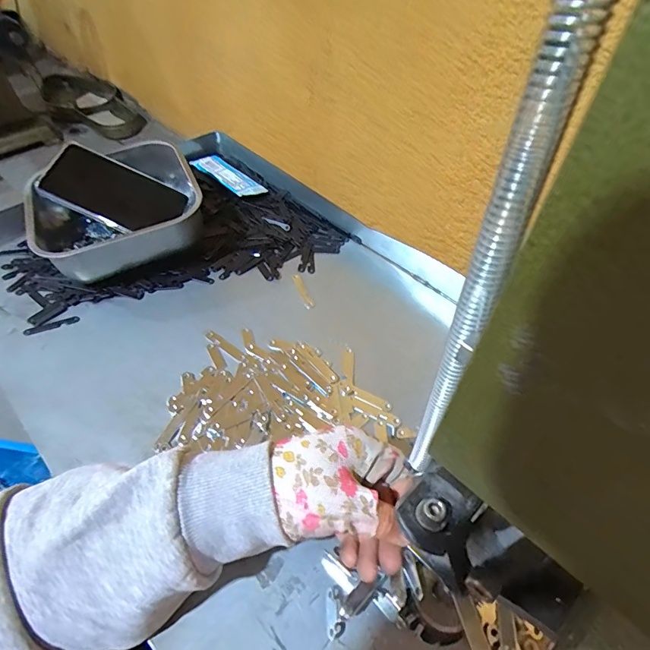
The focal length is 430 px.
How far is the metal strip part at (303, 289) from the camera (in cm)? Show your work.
Edge pixels: (294, 274), (311, 308)
True size ≈ 4.3 cm
Apparent size = √((311 - 294)² + (308 - 274)²) = 38 px
Depth = focal length · true size / apparent size = 430 · 4.3 / 38 = 48.7 cm
